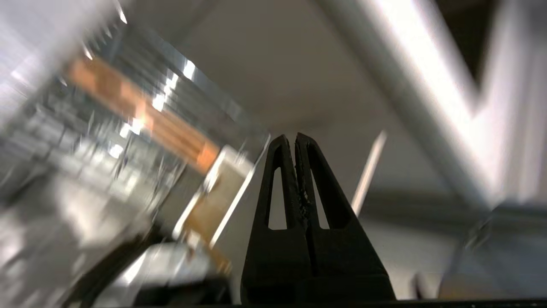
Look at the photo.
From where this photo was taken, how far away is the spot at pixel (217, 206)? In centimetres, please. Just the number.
51.8
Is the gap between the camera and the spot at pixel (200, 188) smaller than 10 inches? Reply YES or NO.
NO
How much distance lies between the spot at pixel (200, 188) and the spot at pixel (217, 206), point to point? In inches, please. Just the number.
2.0
